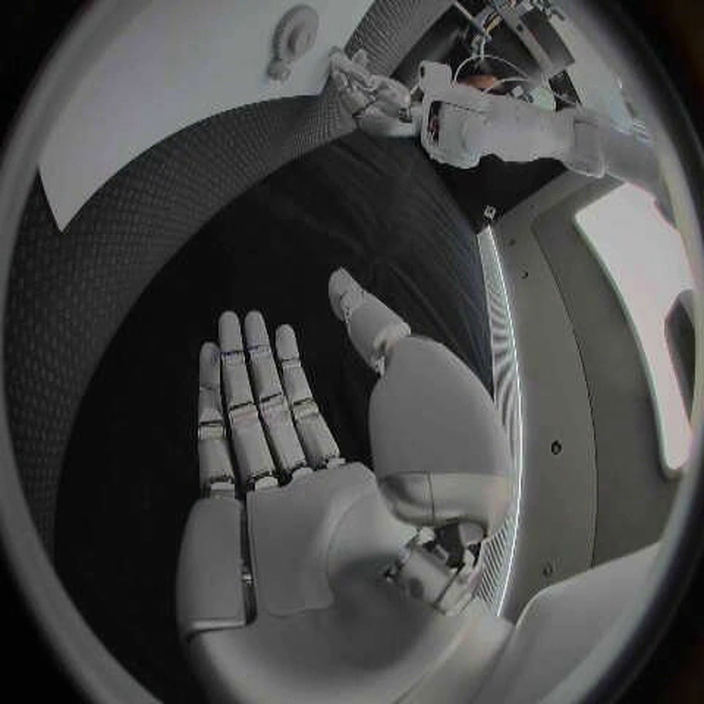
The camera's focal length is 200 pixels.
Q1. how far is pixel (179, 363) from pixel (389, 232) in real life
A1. roughly 1063 millimeters

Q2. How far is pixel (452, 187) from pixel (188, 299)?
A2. roughly 2870 millimeters

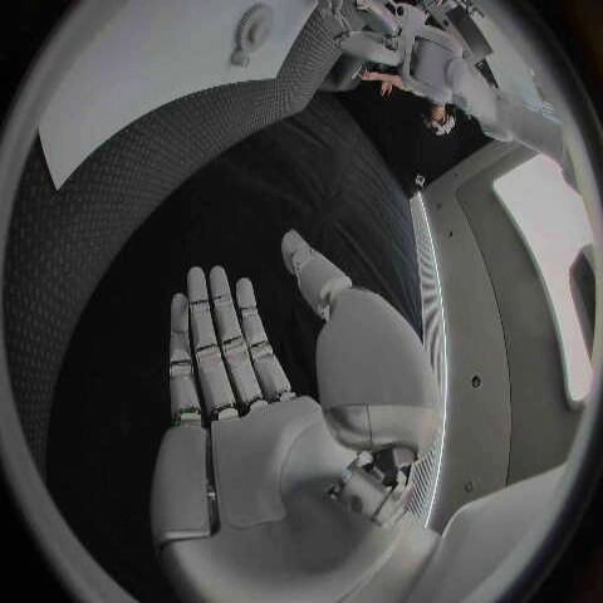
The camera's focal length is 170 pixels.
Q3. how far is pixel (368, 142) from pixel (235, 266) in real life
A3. roughly 2345 millimeters

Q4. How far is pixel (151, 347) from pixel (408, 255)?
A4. roughly 2107 millimeters

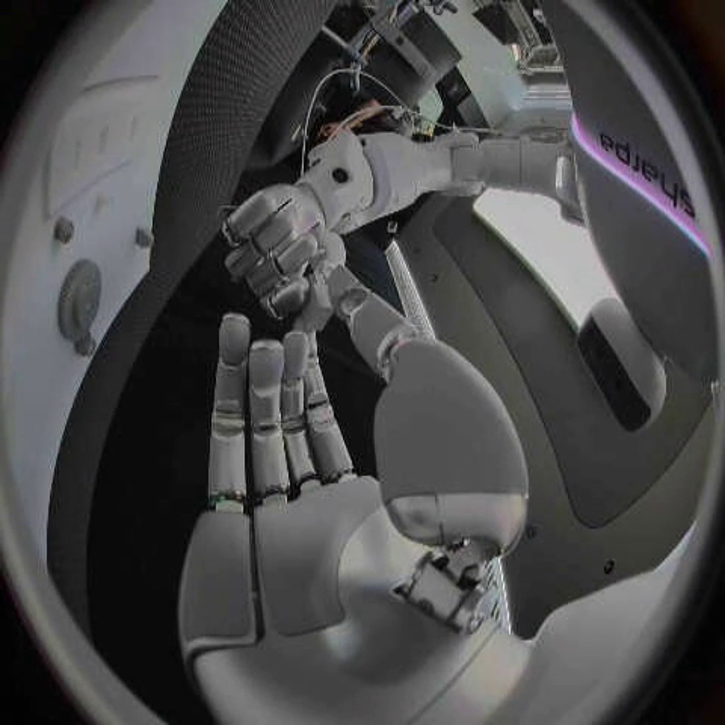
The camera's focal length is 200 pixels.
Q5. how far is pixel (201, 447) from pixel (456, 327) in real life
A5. roughly 1807 millimeters

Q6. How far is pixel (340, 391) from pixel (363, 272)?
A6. roughly 1186 millimeters

